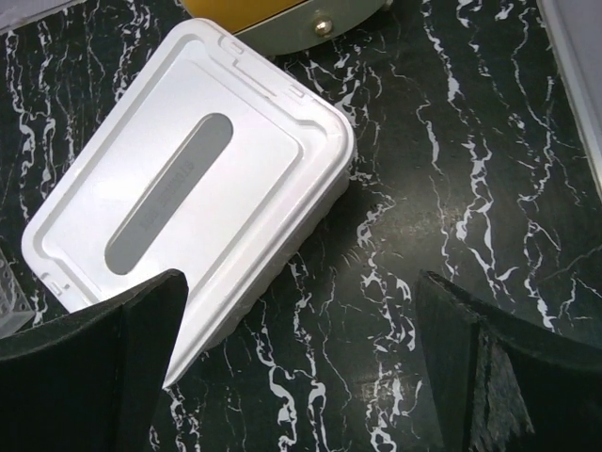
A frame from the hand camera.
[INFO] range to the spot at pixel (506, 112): 43.6 cm
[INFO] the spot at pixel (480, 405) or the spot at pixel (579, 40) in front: the spot at pixel (480, 405)
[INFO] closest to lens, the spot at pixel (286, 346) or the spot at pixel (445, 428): the spot at pixel (445, 428)
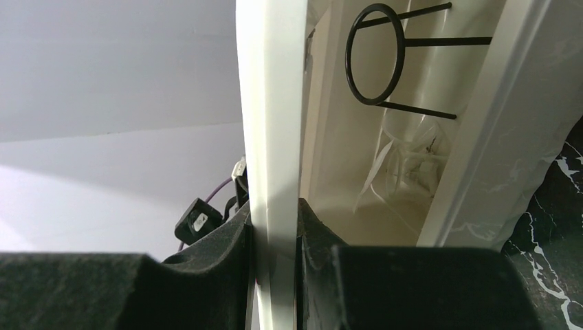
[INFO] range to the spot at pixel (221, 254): 7.9 cm
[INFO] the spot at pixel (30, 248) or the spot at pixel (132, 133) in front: the spot at pixel (30, 248)
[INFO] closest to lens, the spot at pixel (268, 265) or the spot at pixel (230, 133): the spot at pixel (268, 265)
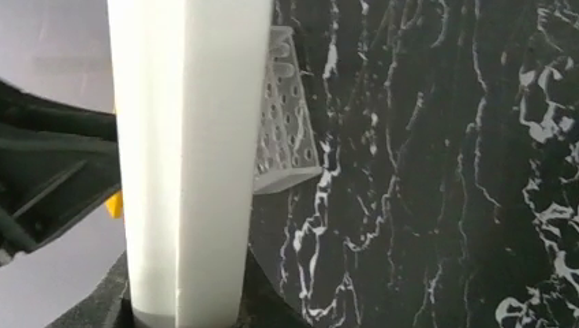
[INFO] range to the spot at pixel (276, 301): 10.2 cm
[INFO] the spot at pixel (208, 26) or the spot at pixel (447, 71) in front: the spot at pixel (208, 26)
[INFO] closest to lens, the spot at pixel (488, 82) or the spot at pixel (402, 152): the spot at pixel (488, 82)
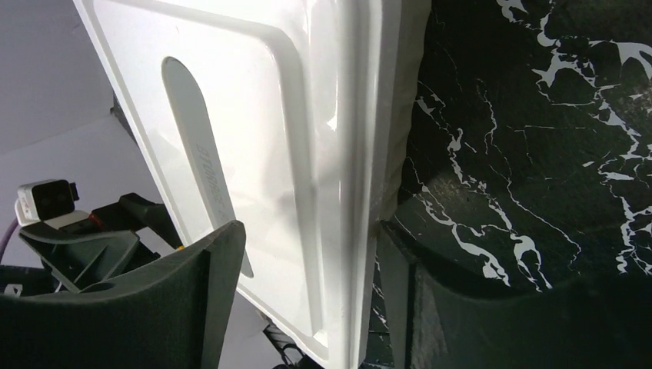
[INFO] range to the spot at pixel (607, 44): 17.6 cm
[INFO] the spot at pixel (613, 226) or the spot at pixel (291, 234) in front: the spot at pixel (291, 234)
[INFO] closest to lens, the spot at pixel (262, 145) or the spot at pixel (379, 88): the spot at pixel (379, 88)
